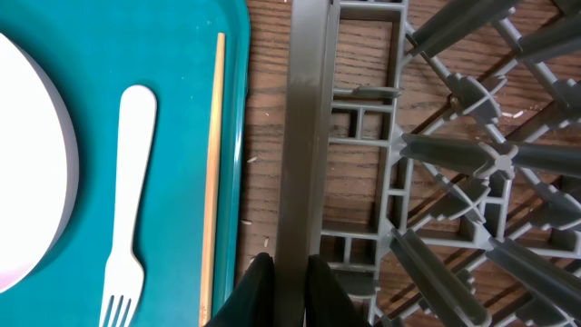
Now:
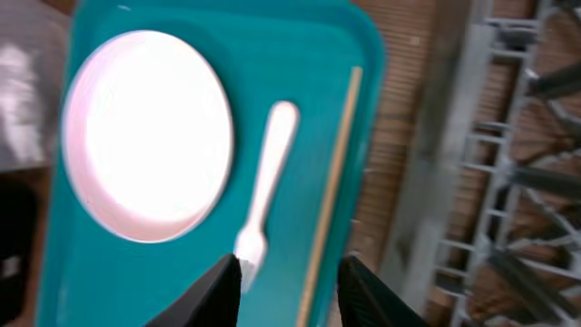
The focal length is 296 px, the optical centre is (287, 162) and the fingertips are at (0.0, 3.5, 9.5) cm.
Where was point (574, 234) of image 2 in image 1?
[473, 206]
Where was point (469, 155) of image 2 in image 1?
[359, 129]
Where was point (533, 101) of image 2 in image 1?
[416, 58]
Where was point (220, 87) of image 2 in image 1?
[41, 75]
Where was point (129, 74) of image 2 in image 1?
out of view
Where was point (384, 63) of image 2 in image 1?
[249, 24]
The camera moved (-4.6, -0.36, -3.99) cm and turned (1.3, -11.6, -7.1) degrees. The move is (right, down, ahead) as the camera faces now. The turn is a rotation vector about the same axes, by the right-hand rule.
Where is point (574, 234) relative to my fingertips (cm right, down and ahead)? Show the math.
In image 1: (473, 206)
Lens distortion: small, but the point shifts too little to triangulate reliably
Depth ≈ 17.6 cm
Right of the camera ≈ 17.2 cm
Down from the camera ≈ 4.4 cm
From the fingertips = (right, down, depth) − fingertips = (17.2, 4.4, 17.6) − (0.0, 3.5, 9.5) = (17.2, 0.9, 8.1) cm
Would the fingertips close on that exact spot? no
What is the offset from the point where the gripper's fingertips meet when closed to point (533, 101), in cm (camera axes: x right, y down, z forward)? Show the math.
In image 1: (416, 58)
Lens distortion: small
With the camera's turn undone = (416, 58) rotated by (-1.3, 11.6, 7.1) degrees = (508, 76)
Parallax in x = 508 − 533 = -25 px
Pixels from centre = 508 − 287 = 221 px
Depth = (focal length × move right − pixels from centre × move ahead) / parallax = (296 × (-4.6) − 221 × (-3.99)) / (-25) = (-1361.6 − (-881.79)) / (-25) = -479.81 / (-25) = 19.2 cm
Right of the camera ≈ 16.2 cm
Down from the camera ≈ -4.0 cm
From the fingertips = (right, down, depth) − fingertips = (16.2, -4.0, 19.2) − (0.0, 3.5, 9.5) = (16.2, -7.5, 9.7) cm
Would the fingertips close on that exact spot? no
